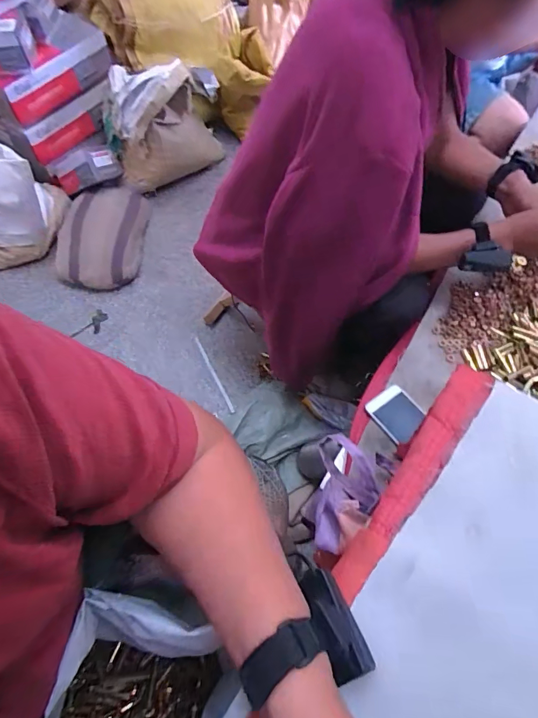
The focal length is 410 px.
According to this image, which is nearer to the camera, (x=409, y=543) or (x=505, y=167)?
(x=409, y=543)

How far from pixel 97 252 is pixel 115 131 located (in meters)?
0.392

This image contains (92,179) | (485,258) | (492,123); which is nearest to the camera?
(485,258)

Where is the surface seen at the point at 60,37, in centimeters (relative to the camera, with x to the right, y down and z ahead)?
(-64.6, -99.6, 126.0)

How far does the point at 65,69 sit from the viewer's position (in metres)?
1.289

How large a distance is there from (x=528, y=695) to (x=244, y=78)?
1.699 meters

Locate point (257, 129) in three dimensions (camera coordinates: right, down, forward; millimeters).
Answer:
(-19, -396, 704)

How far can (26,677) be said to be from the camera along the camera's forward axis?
0.972ft

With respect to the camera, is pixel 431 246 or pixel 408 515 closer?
pixel 408 515

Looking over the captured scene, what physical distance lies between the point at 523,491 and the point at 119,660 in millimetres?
548

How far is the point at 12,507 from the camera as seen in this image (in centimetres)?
21.8

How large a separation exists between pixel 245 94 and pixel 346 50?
3.679 feet

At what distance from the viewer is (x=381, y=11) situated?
20.08 inches

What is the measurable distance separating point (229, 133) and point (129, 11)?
50.7 centimetres

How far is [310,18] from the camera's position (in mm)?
578

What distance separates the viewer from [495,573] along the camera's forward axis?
33.0cm

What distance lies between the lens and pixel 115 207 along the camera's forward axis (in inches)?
55.13

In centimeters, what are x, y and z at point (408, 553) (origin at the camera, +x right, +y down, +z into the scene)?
(11.6, 16.1, 33.7)

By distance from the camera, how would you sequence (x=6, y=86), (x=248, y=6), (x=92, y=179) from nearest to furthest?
1. (x=6, y=86)
2. (x=92, y=179)
3. (x=248, y=6)

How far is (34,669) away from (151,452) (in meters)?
0.184

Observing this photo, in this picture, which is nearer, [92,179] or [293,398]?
[293,398]

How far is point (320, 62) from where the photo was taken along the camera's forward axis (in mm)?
554

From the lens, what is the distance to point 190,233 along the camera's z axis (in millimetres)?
1401
